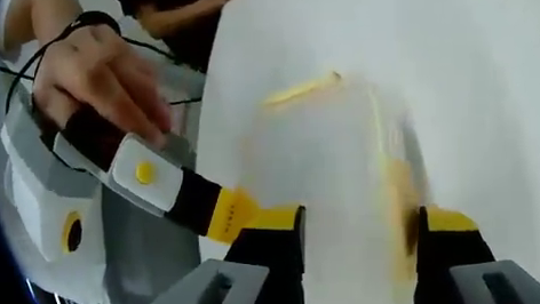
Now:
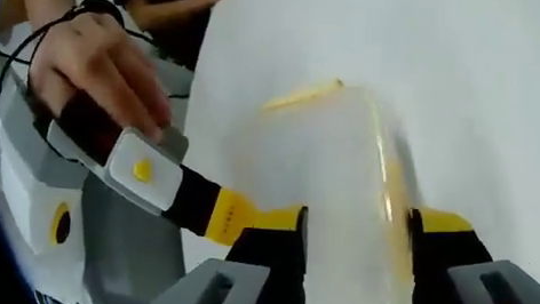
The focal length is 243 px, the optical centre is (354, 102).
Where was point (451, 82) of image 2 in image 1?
[460, 70]
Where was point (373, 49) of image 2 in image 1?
[379, 40]
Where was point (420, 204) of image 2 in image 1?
[428, 200]
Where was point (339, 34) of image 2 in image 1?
[344, 27]
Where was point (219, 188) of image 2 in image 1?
[219, 188]
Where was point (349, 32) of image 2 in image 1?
[354, 24]
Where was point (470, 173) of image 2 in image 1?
[482, 165]
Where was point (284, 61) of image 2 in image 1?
[291, 57]
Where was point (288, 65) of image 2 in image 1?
[296, 61]
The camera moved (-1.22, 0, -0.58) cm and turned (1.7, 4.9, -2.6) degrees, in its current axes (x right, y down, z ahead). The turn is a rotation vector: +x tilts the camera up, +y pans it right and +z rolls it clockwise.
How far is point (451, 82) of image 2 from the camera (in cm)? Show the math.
Same point in image 1: (460, 70)
Lens distortion: too large to triangulate
Depth by eye ~ 20.2 cm
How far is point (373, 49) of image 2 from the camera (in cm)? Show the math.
Same point in image 1: (379, 40)
Lens distortion: small
Corrected for the turn = (379, 40) rotated by (-1.7, -4.9, 2.6) degrees = (361, 49)
Disparity in x = 361 - 373 = -12 px
Pixels from centre = 361 - 354 = 7 px
Depth = (focal length * move right - pixels from centre * move ahead) / disparity = (243 * (-1.22) - 7 * (-0.58)) / (-12) = (-296.46 - (-4.06)) / (-12) = -292.4 / (-12) = 24.4 cm
